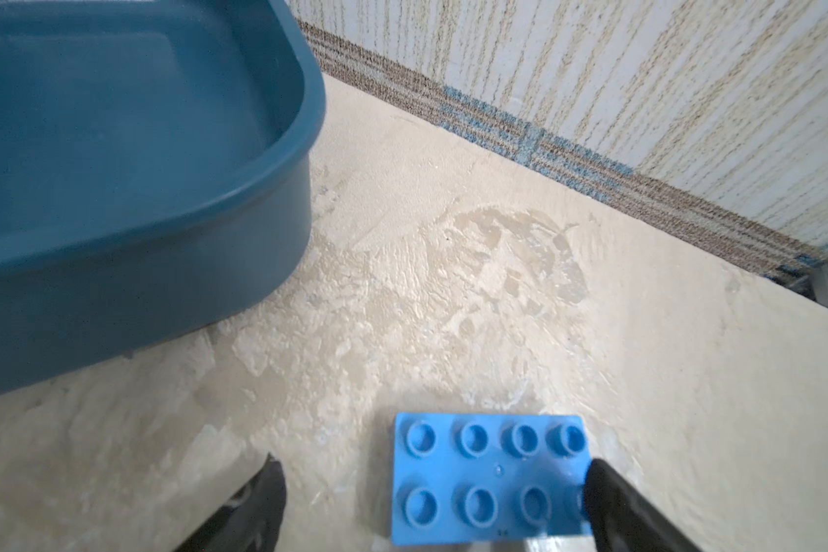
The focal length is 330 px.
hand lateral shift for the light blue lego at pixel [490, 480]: 18 millimeters to the right.
